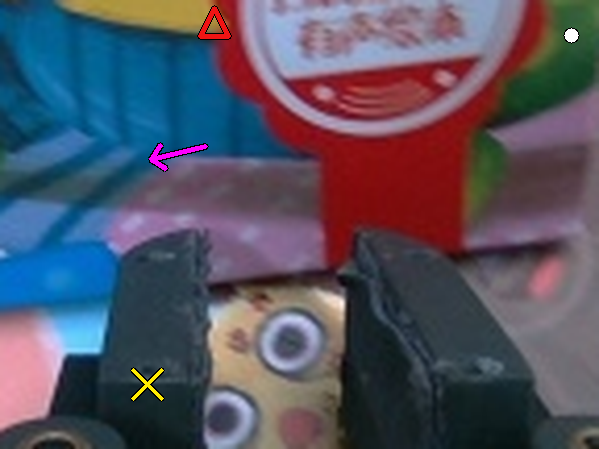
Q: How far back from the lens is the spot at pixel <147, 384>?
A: 7.0 centimetres
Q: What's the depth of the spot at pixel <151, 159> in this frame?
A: 11.1 centimetres
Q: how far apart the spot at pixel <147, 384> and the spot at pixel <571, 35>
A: 6.9 centimetres
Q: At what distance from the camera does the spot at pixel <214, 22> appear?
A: 10.3 centimetres
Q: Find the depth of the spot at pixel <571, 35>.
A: 11.1 centimetres
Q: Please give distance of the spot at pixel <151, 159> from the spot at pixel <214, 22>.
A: 1.9 centimetres
